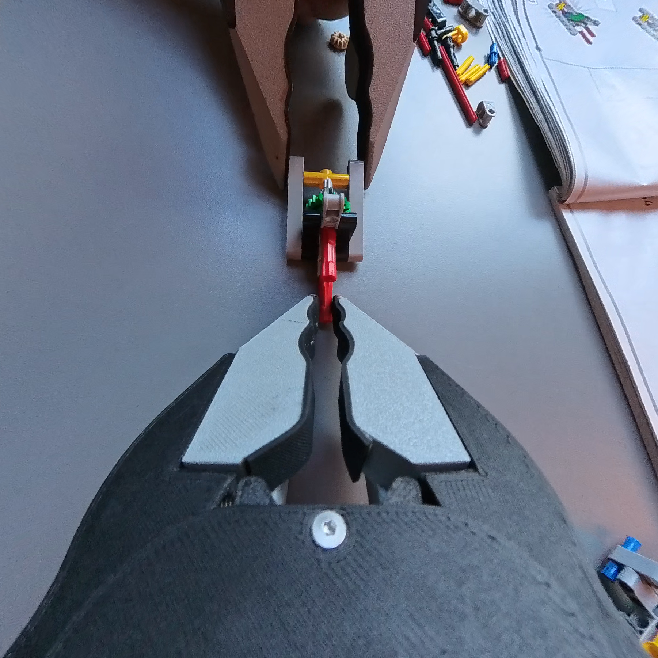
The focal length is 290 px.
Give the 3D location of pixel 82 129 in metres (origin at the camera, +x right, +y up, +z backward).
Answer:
(-0.131, 0.106, -0.155)

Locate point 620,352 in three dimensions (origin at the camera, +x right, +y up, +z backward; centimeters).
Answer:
(16.7, -1.3, -17.0)

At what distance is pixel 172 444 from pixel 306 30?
0.26 m

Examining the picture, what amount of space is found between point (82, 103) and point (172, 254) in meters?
0.10

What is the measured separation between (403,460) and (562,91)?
27.5cm

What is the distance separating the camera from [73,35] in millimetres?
167

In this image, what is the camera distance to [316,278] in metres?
0.16

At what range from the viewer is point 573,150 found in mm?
182

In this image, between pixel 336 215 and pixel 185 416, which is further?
pixel 336 215

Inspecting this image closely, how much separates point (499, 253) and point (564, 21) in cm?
21.9

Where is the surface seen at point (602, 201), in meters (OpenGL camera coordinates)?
(0.181, 0.084, -0.195)

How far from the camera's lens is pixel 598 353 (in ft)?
0.57

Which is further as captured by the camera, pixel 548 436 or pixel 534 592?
pixel 548 436

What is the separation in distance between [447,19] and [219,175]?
0.713ft

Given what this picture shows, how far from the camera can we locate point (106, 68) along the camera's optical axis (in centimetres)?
16.6

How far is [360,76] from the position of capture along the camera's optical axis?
0.482ft

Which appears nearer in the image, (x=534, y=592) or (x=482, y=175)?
(x=534, y=592)

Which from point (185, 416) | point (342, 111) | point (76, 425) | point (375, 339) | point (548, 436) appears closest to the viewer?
point (185, 416)

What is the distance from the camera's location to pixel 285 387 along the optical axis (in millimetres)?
84

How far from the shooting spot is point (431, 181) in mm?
184

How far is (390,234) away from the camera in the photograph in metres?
0.17

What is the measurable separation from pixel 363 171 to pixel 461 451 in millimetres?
145

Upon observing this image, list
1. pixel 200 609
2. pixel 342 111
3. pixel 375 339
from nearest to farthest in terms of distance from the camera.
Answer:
pixel 200 609 < pixel 375 339 < pixel 342 111
